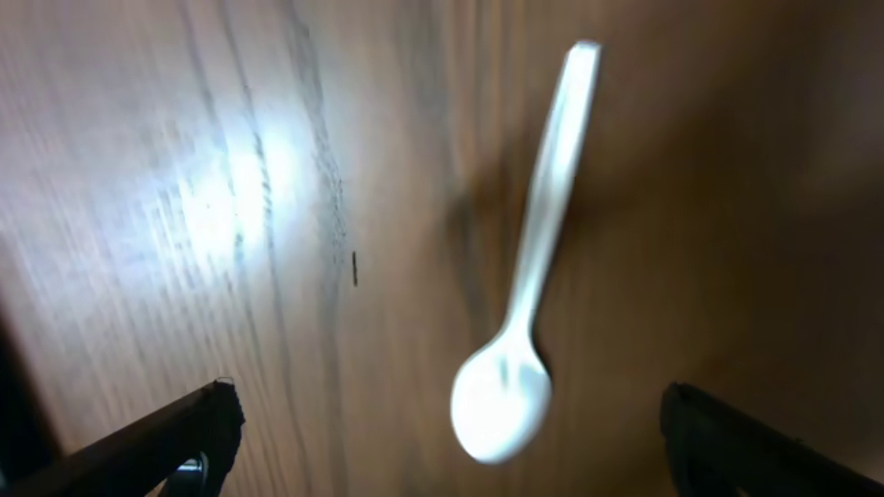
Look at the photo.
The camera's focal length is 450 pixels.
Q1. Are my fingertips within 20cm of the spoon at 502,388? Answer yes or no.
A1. Yes.

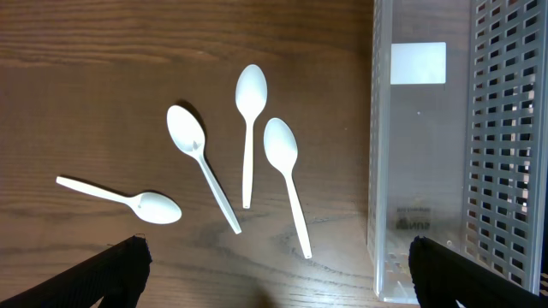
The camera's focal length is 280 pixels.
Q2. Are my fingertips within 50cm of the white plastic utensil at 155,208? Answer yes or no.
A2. Yes.

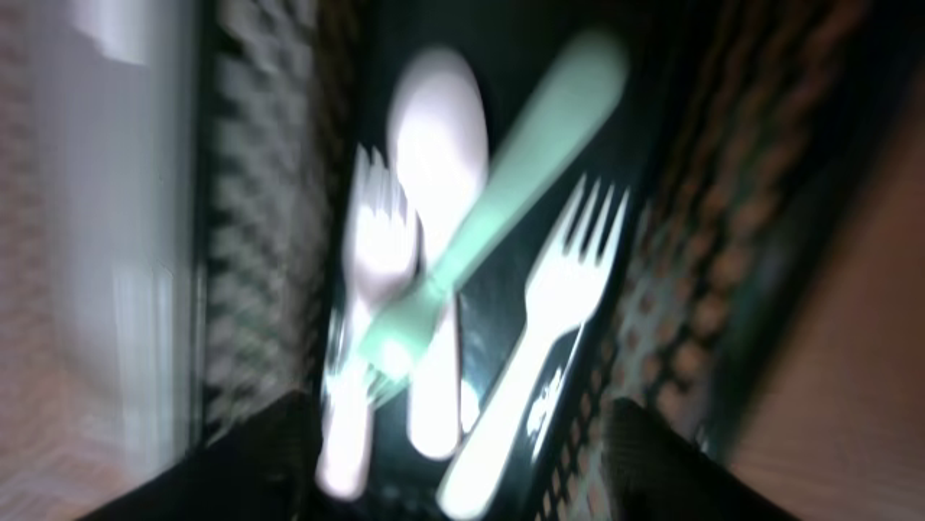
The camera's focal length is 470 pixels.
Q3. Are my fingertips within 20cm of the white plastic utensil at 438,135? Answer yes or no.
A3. Yes.

